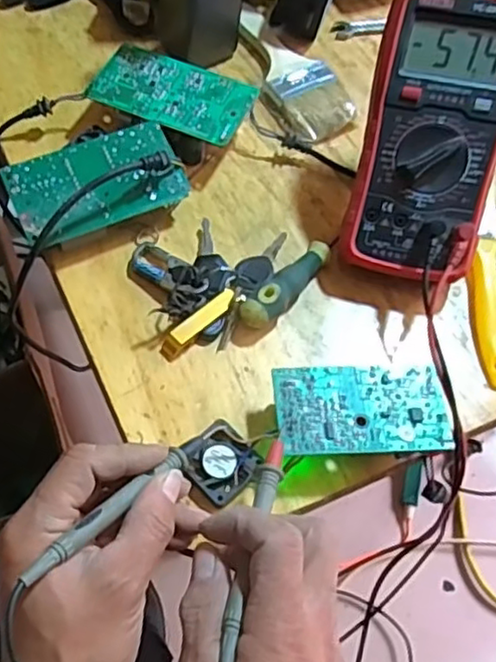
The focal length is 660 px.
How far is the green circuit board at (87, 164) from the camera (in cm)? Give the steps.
Opposite edges: (9, 211), (175, 156)
Actual size: about 12.7 cm
Apparent size = sqrt((175 - 9)^2 + (211 - 156)^2) = 175 px
Depth = focal length * actual size / apparent size = 660 * 12.7 / 175 = 47.9 cm
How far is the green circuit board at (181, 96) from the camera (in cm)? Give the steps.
Opposite edges: (101, 66), (244, 119)
Actual size: about 12.0 cm
Apparent size = sqrt((244 - 101)^2 + (119 - 66)^2) = 153 px
Depth = focal length * actual size / apparent size = 660 * 12.0 / 153 = 51.8 cm
